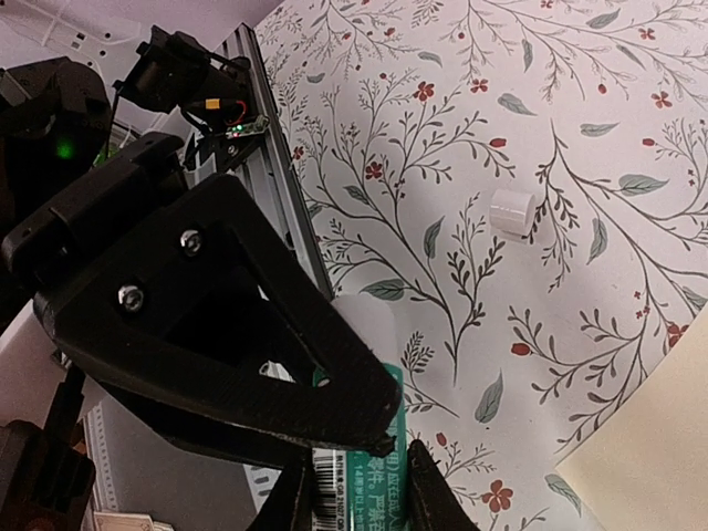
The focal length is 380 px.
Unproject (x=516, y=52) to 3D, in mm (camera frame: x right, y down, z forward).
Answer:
(121, -159, 236)

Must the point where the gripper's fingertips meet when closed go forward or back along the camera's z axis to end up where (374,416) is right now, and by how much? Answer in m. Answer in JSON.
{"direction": "back", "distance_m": 0.020}

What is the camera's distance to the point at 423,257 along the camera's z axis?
0.791ft

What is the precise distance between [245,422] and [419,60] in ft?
1.01

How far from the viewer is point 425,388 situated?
0.22 m

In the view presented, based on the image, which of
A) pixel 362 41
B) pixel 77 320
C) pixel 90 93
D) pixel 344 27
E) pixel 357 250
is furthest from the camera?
pixel 344 27

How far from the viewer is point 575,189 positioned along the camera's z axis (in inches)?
7.65

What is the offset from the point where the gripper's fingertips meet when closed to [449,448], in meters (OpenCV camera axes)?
(0.054, 0.056, 0.105)

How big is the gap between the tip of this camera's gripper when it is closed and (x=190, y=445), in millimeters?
56

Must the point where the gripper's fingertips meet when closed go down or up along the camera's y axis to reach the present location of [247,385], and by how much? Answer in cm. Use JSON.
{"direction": "up", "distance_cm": 2.7}

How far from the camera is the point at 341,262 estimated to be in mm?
277

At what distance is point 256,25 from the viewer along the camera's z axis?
20.76 inches

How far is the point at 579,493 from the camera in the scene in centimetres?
14.9

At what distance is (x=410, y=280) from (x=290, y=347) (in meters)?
0.13

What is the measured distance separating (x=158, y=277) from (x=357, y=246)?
196mm

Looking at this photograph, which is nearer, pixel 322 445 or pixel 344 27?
pixel 322 445

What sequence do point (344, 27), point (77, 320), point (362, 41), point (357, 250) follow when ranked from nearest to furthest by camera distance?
point (77, 320) < point (357, 250) < point (362, 41) < point (344, 27)

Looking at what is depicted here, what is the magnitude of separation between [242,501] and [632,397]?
0.989 feet

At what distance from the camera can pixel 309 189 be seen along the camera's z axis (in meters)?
0.32

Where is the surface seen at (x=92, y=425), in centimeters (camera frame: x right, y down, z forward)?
(-44.1, 27.1, 48.6)

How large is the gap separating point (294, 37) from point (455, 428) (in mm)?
453

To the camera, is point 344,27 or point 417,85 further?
point 344,27

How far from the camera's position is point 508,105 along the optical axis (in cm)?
23.1

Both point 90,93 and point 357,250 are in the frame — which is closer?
point 90,93

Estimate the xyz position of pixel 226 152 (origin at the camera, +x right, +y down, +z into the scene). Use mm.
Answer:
(-145, -125, 395)

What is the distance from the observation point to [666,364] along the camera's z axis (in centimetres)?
14.2

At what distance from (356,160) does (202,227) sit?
22.1cm
